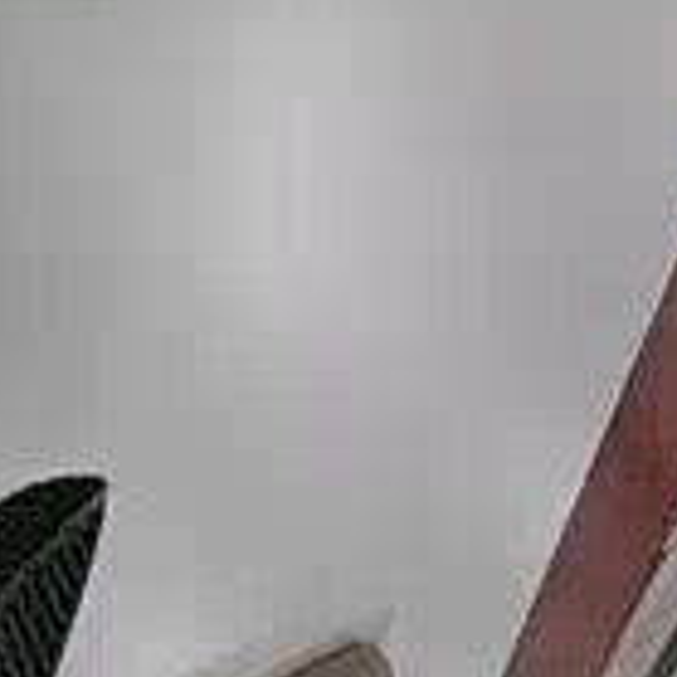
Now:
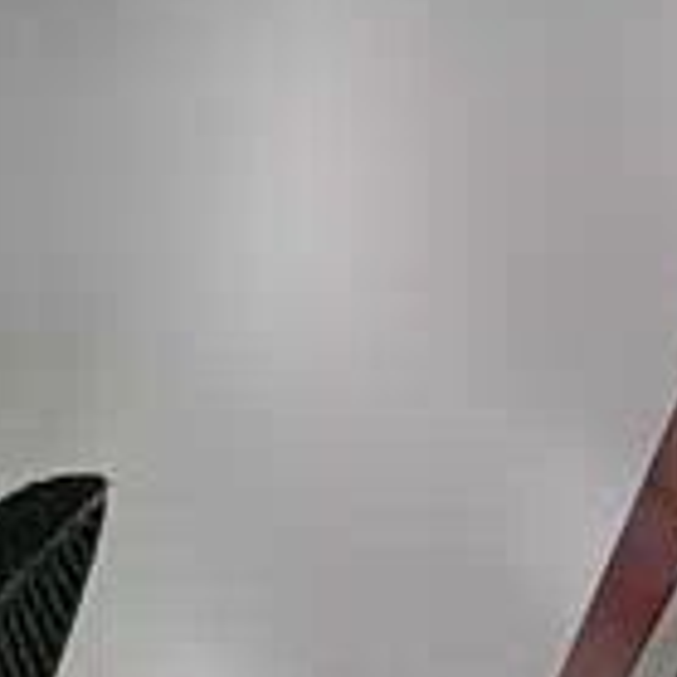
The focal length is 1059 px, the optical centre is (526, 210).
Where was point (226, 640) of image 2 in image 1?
[158, 581]
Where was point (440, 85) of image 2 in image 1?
[363, 9]
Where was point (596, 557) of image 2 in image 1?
[553, 515]
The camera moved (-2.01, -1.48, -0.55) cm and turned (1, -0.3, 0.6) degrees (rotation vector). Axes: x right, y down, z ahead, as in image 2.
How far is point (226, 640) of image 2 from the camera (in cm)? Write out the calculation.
Same point in image 1: (158, 581)
Lens distortion: small
Corrected for the turn = (158, 581) rotated by (-1, 0.3, -0.6) degrees = (166, 605)
Shift in x = 166 - 226 = -60 px
Pixels from centre = 166 - 526 = -360 px
Depth = (focal length * move right - pixels from centre * move ahead) / shift = (1059 * (-2.01) - (-360) * (-0.55)) / (-60) = (-2128.59 - 198) / (-60) = -2326.59 / (-60) = 38.8 cm
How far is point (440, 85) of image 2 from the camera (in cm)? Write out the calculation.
Same point in image 1: (363, 9)
Lens distortion: small
Corrected for the turn = (363, 9) rotated by (-1, 0.3, -0.6) degrees = (367, 30)
Shift in x = 367 - 440 = -73 px
Pixels from centre = 367 - 526 = -159 px
Depth = (focal length * move right - pixels from centre * move ahead) / shift = (1059 * (-2.01) - (-159) * (-0.55)) / (-73) = (-2128.59 - 87.45) / (-73) = -2216.04 / (-73) = 30.4 cm
